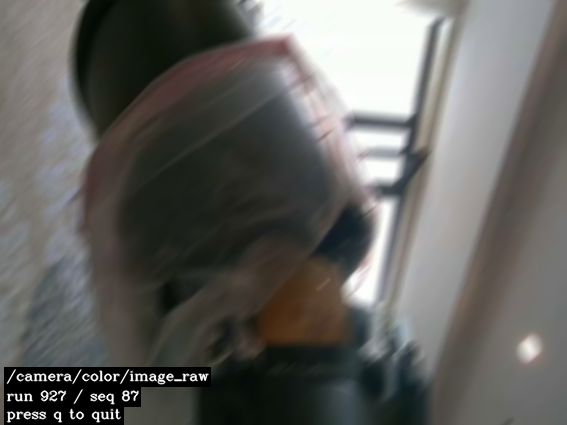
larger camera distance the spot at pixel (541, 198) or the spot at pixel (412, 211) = The spot at pixel (412, 211)
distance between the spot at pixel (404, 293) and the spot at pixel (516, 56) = 6.9 ft
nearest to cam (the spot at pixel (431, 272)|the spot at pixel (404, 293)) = The spot at pixel (431, 272)
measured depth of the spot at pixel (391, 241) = 12.0 ft
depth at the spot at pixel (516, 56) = 6.4 ft
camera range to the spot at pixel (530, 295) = 6.6 ft
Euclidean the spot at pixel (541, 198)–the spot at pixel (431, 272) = 3.6 ft
